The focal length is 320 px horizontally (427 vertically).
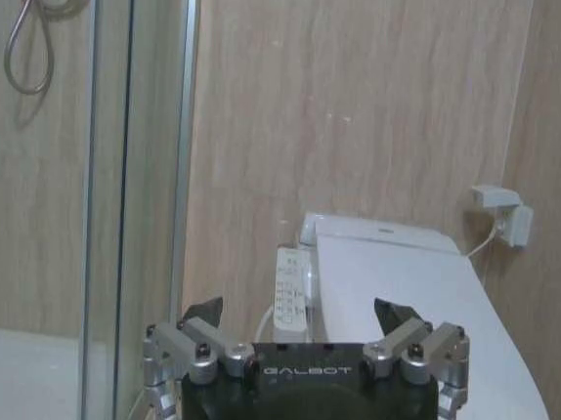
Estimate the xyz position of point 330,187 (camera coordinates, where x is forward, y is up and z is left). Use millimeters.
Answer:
(1083, 60, -171)

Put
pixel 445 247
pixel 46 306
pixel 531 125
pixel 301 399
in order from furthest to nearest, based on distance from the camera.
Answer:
pixel 46 306 → pixel 531 125 → pixel 445 247 → pixel 301 399

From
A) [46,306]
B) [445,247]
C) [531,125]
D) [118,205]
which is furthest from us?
[46,306]

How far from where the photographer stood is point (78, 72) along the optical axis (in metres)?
1.03

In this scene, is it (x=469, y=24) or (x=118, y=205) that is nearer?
(x=118, y=205)

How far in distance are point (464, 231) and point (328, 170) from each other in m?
0.51

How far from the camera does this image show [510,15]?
101.3cm

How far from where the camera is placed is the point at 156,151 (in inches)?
35.94

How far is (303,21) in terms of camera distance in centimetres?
100.4

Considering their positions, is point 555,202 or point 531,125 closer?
point 555,202

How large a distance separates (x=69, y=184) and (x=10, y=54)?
35.0 cm

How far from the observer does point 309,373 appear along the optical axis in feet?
0.45

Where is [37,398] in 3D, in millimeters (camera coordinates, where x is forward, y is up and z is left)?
(912, -400, 688)

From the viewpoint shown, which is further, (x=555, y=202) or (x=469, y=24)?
(x=469, y=24)

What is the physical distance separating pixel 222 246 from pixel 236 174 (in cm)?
19.0

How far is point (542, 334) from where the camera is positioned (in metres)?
0.87

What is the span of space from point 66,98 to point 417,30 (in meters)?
1.15

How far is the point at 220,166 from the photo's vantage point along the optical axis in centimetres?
106.9

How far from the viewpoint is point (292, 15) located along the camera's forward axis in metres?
1.00

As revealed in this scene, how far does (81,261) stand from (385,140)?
0.90m

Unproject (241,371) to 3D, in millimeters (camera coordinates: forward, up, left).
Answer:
(138, -52, 17)

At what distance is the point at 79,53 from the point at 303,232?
2.724ft

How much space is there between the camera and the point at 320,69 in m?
1.03
